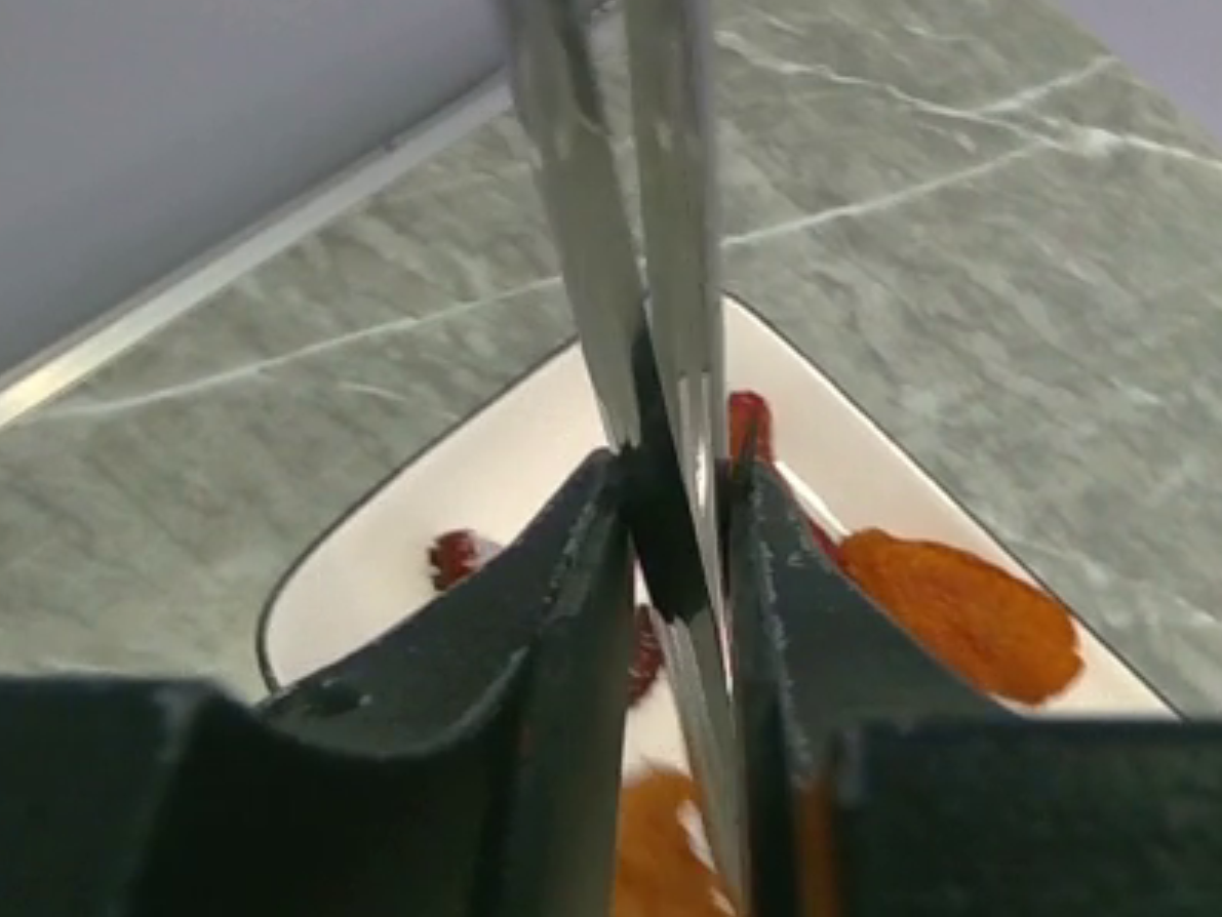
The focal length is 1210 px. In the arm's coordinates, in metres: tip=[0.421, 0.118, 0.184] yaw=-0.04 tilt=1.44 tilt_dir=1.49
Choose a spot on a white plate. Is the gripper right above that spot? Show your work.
White plate: pixel (503, 463)
Spot straight below the gripper: (502, 765)
Gap right in the image ≈ -0.012 m
Gap up in the image ≈ 0.065 m
Image right, in the arm's axes = (cos(yaw), sin(yaw)) = (cos(-0.04), sin(-0.04)) = (0.999, -0.040)
Image up, in the arm's axes = (-sin(yaw), cos(yaw)) = (0.040, 0.999)
Move = gap right × image right + gap up × image up = -0.012 × (0.999, -0.040) + 0.065 × (0.040, 0.999) = (-0.009, 0.065) m
Goal = tip + move = (0.421, 0.118) + (-0.009, 0.065) = (0.412, 0.183) m
Length of the move = √((-0.009)² + 0.065²) = 0.066 m
Lined up (within 0.02 m)? 0.066 ≥ 0.02, so no
